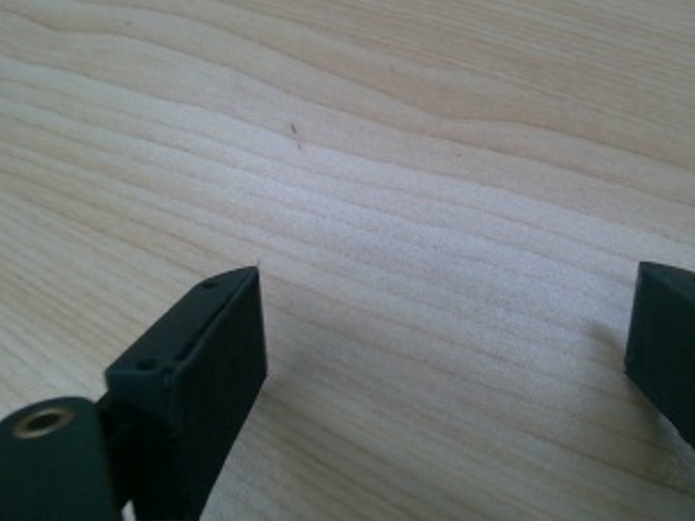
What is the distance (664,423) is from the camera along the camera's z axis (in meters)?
0.093

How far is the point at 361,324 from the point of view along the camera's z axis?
4.39 inches

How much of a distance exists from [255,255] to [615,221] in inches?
3.43

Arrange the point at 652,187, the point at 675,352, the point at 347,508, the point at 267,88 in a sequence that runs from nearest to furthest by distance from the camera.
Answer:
the point at 675,352 < the point at 347,508 < the point at 652,187 < the point at 267,88

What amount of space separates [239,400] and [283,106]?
0.091 metres

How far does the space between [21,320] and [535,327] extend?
0.388 ft

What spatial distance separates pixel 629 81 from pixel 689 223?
4.7cm

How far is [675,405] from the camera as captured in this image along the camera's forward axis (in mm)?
72

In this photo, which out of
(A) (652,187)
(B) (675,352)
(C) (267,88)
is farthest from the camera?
(C) (267,88)

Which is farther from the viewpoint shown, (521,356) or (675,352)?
(521,356)

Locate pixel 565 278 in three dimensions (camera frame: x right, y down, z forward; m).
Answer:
(0.050, 0.004, 0.109)

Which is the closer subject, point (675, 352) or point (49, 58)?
point (675, 352)

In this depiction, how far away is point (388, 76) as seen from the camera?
14.4 cm

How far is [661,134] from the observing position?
12.2 cm

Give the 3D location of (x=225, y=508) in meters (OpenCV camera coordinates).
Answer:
(-0.023, 0.048, 0.100)

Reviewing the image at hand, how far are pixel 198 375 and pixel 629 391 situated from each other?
0.273 ft

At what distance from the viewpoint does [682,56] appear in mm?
133

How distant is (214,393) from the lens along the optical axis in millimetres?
73

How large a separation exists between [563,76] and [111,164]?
12.8 centimetres

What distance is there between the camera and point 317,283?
4.63 inches

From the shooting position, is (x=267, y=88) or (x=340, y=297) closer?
(x=340, y=297)

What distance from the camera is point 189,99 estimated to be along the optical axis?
5.92 inches

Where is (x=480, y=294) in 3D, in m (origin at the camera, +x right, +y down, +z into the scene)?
(0.030, 0.008, 0.110)
